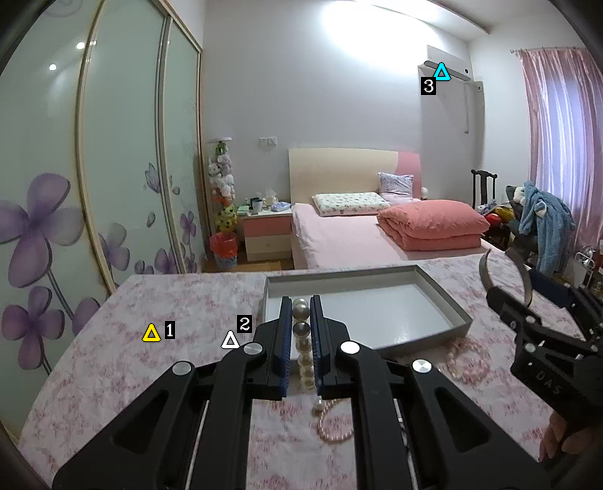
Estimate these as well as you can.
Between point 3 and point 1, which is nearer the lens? point 1
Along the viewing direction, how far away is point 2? 331mm
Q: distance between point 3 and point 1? 3388mm
